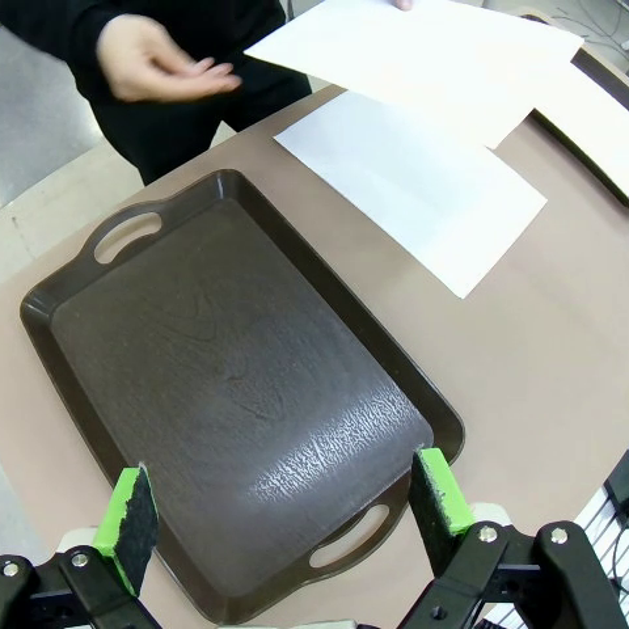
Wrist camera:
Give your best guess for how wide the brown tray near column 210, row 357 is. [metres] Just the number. 0.259
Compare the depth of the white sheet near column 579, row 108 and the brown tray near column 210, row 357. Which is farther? white sheet
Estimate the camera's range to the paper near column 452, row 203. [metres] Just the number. 0.520
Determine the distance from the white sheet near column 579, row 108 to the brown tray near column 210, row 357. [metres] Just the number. 0.694
